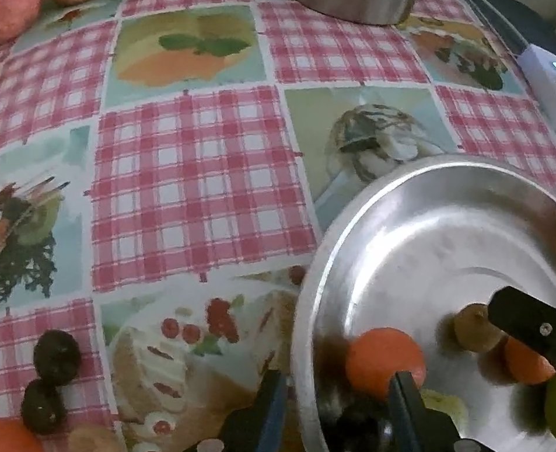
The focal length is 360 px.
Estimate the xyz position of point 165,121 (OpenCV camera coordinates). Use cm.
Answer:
(-7.3, -6.8, 21.5)

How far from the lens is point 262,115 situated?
22.2 centimetres

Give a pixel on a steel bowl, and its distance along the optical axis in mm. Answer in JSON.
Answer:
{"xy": [328, 284], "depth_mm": 151}

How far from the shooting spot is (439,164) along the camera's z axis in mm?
178

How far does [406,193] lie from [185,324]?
13.0cm

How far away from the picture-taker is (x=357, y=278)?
0.175 m

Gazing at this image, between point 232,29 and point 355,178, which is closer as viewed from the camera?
point 355,178

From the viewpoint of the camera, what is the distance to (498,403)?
0.515 ft

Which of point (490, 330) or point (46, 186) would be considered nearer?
point (490, 330)

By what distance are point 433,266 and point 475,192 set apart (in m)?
0.054

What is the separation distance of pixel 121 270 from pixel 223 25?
0.207 meters

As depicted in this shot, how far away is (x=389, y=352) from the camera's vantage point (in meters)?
0.140

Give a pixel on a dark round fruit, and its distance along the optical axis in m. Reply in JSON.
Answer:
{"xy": [360, 438], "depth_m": 0.123}

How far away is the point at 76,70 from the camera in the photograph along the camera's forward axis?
0.232 m

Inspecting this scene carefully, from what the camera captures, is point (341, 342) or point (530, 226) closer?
point (341, 342)

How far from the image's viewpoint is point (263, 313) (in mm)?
171

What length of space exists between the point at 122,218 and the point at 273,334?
10.4cm

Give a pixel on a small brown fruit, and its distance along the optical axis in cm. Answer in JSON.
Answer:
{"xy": [94, 444], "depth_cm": 12.0}

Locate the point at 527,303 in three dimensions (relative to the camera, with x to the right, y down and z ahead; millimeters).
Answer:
(99, 28, 115)

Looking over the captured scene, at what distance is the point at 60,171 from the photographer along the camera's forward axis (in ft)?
0.645
